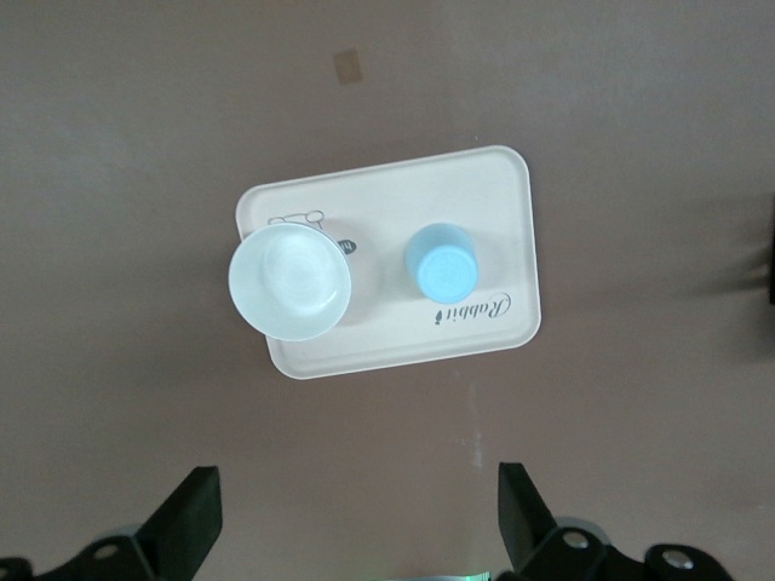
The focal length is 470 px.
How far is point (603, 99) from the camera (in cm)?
46.5
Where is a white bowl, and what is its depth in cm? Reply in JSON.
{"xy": [288, 271], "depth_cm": 49.5}
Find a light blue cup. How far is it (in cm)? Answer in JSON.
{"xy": [442, 266], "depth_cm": 42.6}
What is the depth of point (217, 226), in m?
0.498
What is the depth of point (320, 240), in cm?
46.0
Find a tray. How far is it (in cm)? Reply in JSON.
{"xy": [372, 208], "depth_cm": 49.3}
